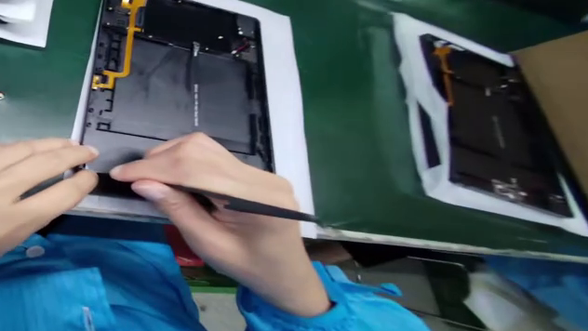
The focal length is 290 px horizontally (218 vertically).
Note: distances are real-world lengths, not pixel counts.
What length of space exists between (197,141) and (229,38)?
0.589ft

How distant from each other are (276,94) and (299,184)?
3.93 inches

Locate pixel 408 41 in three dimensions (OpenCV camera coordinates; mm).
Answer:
(117, -189, 493)

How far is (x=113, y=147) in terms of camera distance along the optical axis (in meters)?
0.184

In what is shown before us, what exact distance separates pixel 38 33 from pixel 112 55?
6.1cm

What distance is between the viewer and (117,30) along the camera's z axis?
0.680ft

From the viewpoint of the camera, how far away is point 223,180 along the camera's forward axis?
15.7 centimetres

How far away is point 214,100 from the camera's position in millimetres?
266

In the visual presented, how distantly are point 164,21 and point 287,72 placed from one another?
0.424 feet

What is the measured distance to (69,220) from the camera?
0.300m

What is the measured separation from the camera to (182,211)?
0.535 feet

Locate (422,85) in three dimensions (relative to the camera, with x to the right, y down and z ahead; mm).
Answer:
(116, -113, 467)

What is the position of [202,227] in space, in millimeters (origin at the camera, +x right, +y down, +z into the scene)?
(-35, 43, 167)

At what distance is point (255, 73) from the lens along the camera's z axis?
0.306m

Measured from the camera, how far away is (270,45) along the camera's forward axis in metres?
0.322

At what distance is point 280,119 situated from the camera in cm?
30.5
